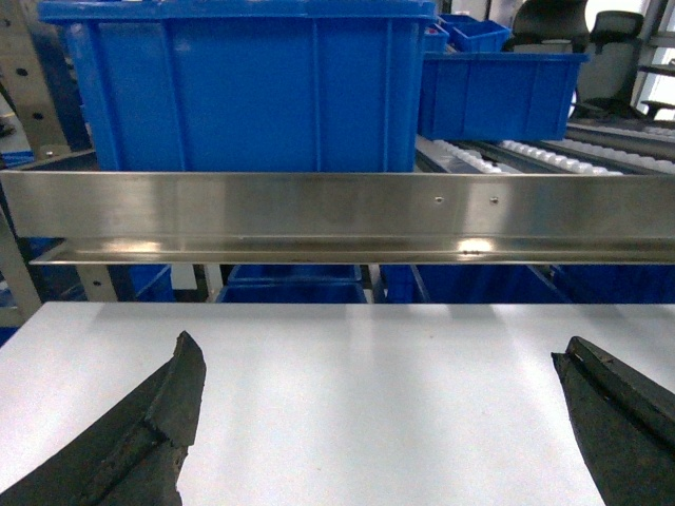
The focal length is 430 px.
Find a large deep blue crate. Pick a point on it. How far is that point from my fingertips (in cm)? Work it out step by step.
Where the fingertips would meet: pixel (382, 358), depth ~ 10.0 cm
Large deep blue crate: pixel (195, 84), depth ~ 39.4 cm
Forward = object depth - fingertip depth = 39.4 - 10.0 = 29.4 cm
Right of the fingertips ~ -14.9 cm
Down from the fingertips ~ -18.9 cm
Straight-line distance = sqrt(forward**2 + right**2 + down**2) = sqrt(29.4**2 + (-14.9)**2 + (-18.9)**2) = 38.0 cm
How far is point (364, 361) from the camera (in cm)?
45.9
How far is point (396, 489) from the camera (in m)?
0.337
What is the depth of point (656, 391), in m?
0.078
